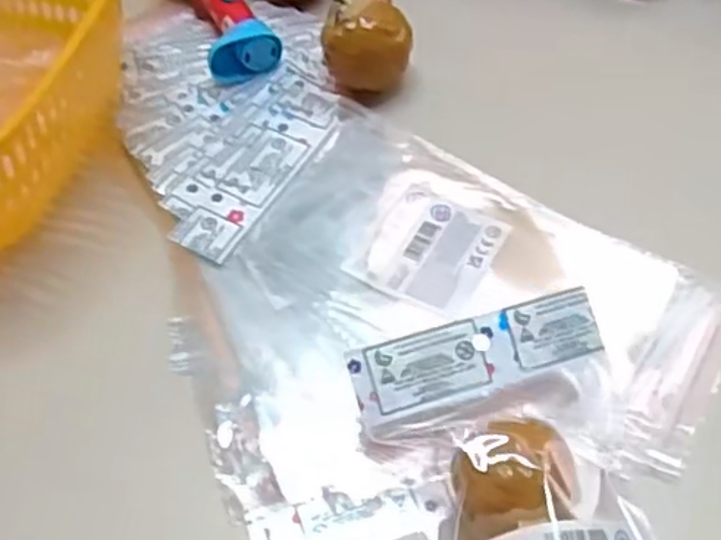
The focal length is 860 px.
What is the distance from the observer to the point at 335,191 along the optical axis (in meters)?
0.41

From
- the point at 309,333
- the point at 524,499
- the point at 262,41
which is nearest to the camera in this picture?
the point at 524,499

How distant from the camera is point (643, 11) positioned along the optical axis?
0.48m

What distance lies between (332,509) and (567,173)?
25.0 centimetres

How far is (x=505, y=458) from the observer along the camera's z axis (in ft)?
0.93

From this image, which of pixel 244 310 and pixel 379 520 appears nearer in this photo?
pixel 379 520

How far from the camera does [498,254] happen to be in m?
0.38

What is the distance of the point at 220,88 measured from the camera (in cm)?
45.9

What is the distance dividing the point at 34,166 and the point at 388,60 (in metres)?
0.17

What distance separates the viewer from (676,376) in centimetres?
34.5

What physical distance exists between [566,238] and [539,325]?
0.07m

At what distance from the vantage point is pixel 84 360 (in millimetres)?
466

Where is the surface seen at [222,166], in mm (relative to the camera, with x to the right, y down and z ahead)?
(-66, -49, 423)

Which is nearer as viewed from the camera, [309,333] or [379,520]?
[379,520]

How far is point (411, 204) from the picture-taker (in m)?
0.40

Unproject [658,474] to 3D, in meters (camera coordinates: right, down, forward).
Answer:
(0.115, 0.079, 0.323)

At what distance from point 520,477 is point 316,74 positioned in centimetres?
26.1

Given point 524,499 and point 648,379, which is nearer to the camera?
point 524,499

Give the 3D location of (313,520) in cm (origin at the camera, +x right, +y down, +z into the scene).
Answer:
(-1.8, 9.6, 32.3)

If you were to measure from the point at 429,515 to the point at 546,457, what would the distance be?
2.35 inches

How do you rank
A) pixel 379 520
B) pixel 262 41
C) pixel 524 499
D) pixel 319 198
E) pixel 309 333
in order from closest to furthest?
pixel 524 499
pixel 379 520
pixel 309 333
pixel 319 198
pixel 262 41

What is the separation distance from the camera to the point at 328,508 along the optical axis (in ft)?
1.06

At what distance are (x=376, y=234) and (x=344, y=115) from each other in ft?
0.26
